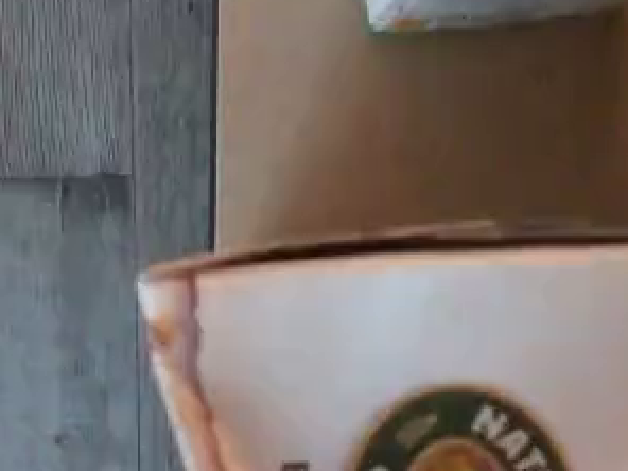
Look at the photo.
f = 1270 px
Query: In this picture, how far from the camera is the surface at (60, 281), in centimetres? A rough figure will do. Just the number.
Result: 39
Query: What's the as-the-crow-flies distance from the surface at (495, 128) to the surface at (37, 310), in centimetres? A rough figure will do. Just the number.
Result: 15
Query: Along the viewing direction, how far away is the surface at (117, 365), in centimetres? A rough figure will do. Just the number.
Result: 39
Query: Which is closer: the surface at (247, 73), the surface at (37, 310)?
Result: surface at (247, 73)
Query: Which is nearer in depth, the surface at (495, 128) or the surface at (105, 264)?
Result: surface at (495, 128)
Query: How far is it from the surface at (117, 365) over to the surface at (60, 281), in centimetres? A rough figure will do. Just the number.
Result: 3
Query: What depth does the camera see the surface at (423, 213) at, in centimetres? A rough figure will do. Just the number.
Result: 32
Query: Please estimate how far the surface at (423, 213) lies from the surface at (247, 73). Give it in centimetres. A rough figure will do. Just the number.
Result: 6
